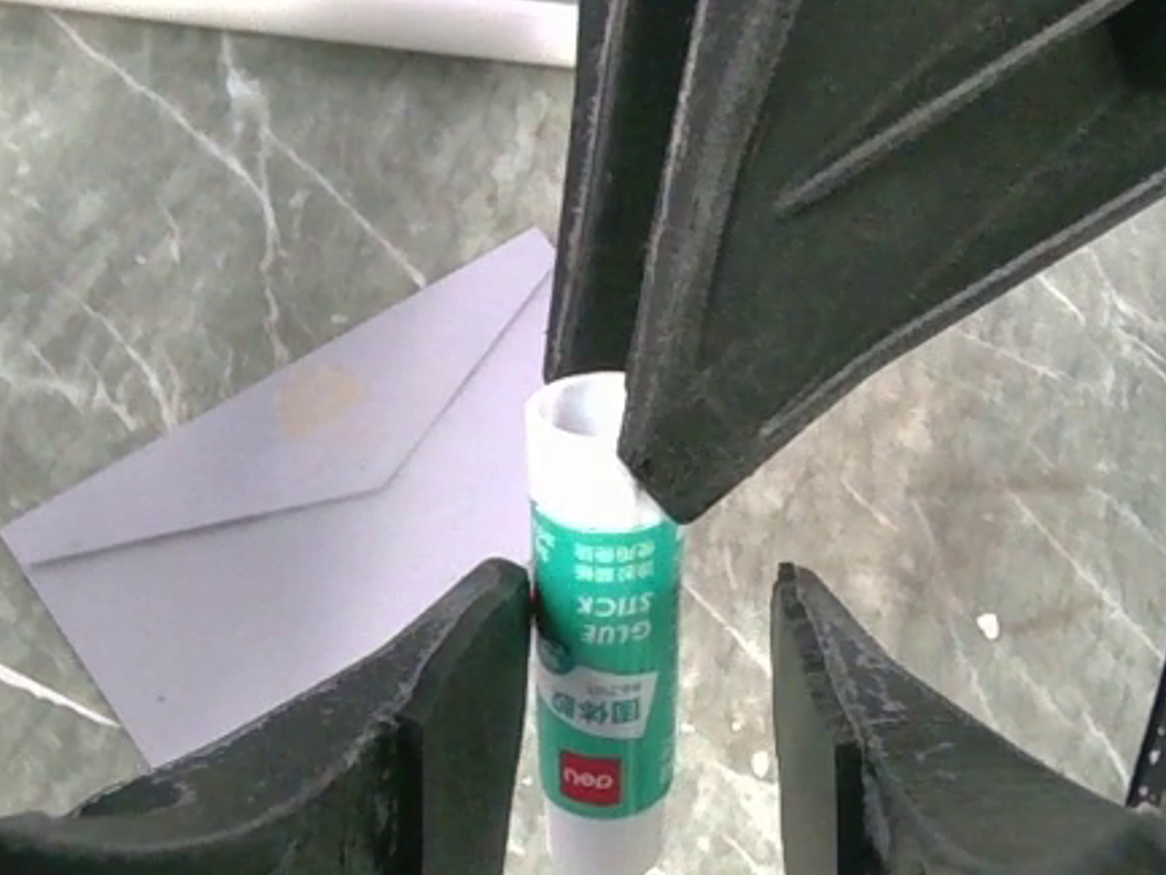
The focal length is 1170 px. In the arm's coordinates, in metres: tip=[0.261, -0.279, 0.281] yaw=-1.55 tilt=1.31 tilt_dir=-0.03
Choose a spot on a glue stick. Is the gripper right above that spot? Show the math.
Glue stick: at (609, 542)
Where the gripper would land: (649, 585)
Offset right in the image ~ -0.006 m
Offset up in the image ~ 0.001 m
Image right, in the arm's axes = (cos(yaw), sin(yaw)) = (cos(-1.55), sin(-1.55)) = (0.021, -1.000)
Image up, in the arm's axes = (-sin(yaw), cos(yaw)) = (1.000, 0.021)
Move = offset right * image right + offset up * image up = -0.006 * (0.021, -1.000) + 0.001 * (1.000, 0.021) = (0.001, 0.006) m
New position = tip + move = (0.261, -0.279) + (0.001, 0.006) = (0.262, -0.273) m
Distance to move = sqrt(0.001**2 + 0.006**2) = 0.006 m
Lined up (within 0.02 m)? 0.006 < 0.02, so yes
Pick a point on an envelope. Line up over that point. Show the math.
Envelope: at (243, 555)
Where the gripper would land: (649, 585)
Offset right in the image ~ -0.102 m
Offset up in the image ~ 0.081 m
Image right, in the arm's axes = (cos(yaw), sin(yaw)) = (cos(-1.55), sin(-1.55)) = (0.021, -1.000)
Image up, in the arm's axes = (-sin(yaw), cos(yaw)) = (1.000, 0.021)
Move = offset right * image right + offset up * image up = -0.102 * (0.021, -1.000) + 0.081 * (1.000, 0.021) = (0.079, 0.104) m
New position = tip + move = (0.261, -0.279) + (0.079, 0.104) = (0.340, -0.175) m
Distance to move = sqrt(0.079**2 + 0.104**2) = 0.131 m
Lined up already (within 0.02 m)? 0.131 >= 0.02, so no
